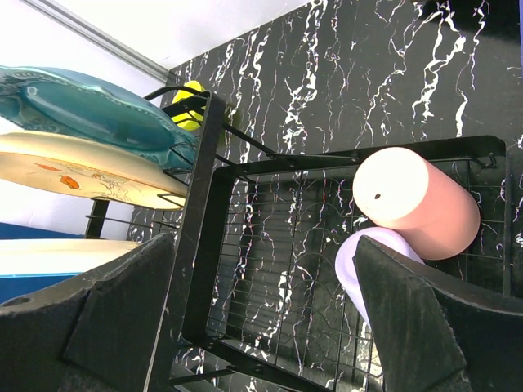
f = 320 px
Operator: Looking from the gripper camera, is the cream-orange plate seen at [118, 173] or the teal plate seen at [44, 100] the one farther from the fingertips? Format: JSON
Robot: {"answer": "teal plate"}
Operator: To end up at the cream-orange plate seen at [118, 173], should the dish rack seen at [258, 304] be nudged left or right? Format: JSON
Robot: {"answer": "left"}
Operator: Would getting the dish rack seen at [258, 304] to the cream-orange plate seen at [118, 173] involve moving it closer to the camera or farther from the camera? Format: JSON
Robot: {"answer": "closer"}
